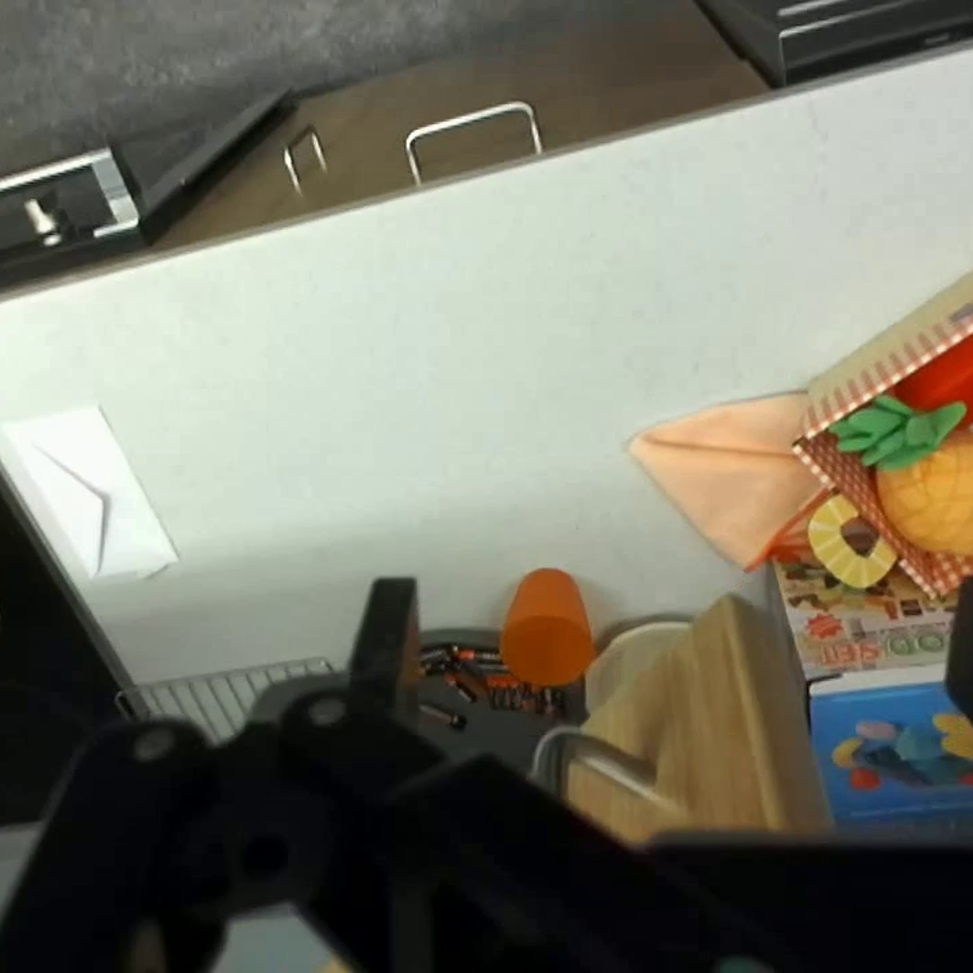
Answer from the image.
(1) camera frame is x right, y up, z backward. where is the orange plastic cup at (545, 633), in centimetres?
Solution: (4.9, -12.1, -81.9)
